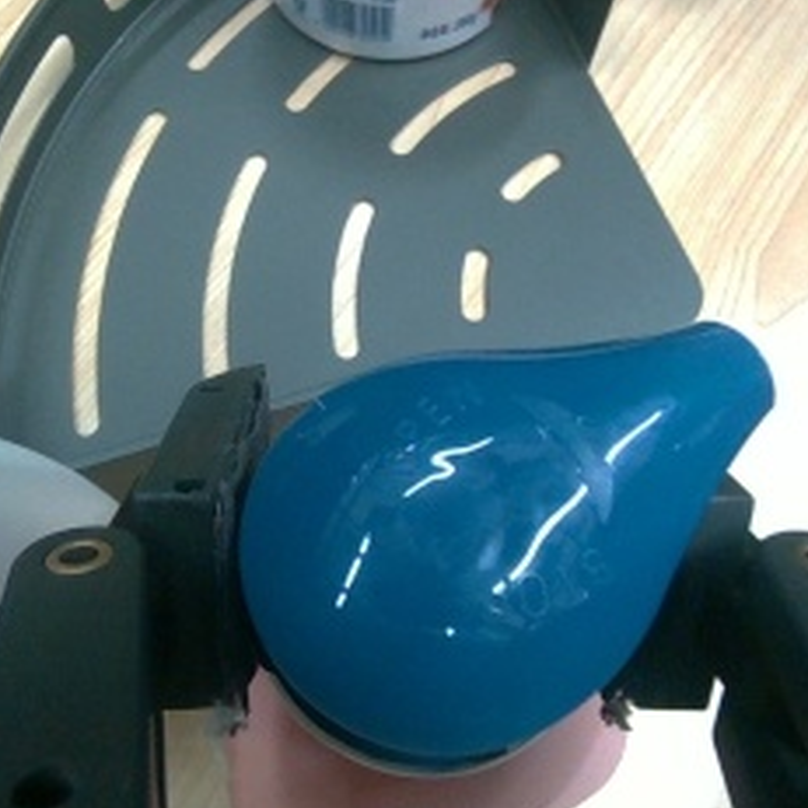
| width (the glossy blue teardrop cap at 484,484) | 5 cm |
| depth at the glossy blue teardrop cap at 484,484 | 7 cm |
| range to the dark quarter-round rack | 25 cm |
